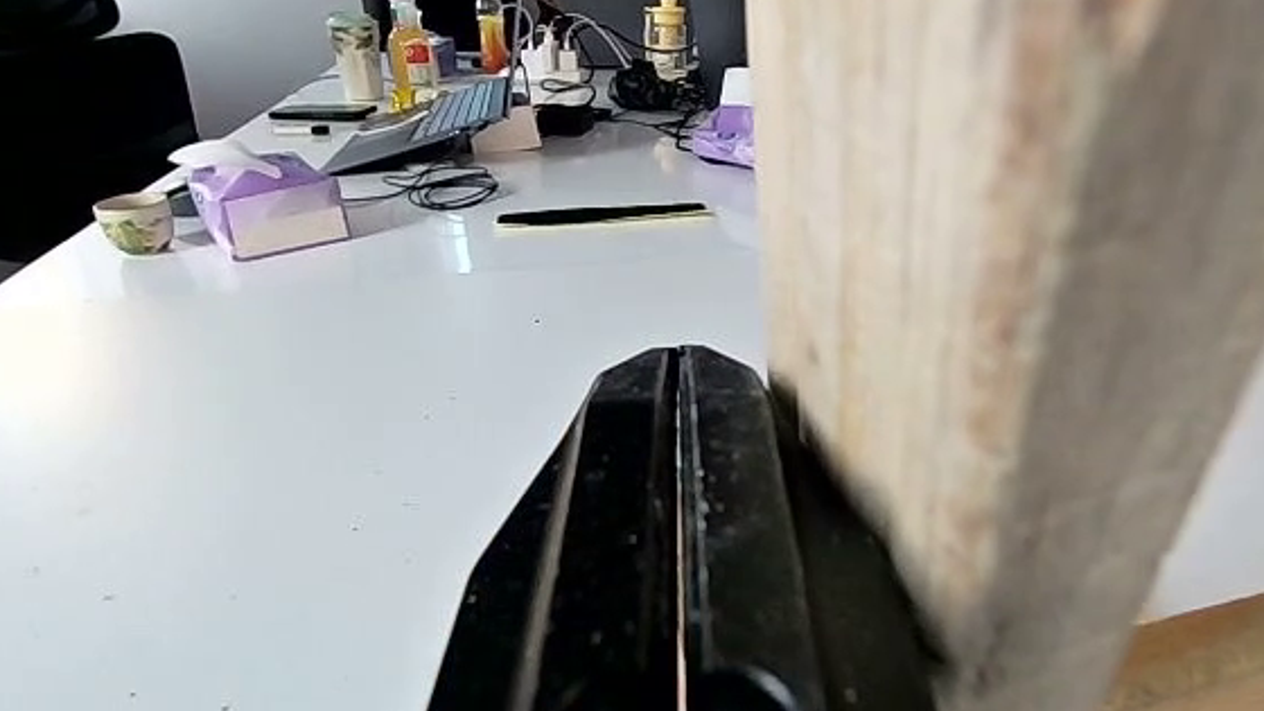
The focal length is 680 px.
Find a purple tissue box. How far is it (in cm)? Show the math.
Pixel: (258, 215)
Opposite edges: (261, 173), (279, 252)
Span in pixels = sqrt((279 - 261)**2 + (252 - 173)**2) = 81 px
Actual span ~ 6.9 cm
Distance = focal length * actual span / span in pixels = 680 * 6.9 / 81 = 57.9 cm
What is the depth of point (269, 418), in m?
0.382
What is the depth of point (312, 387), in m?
0.412
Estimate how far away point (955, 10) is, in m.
0.046
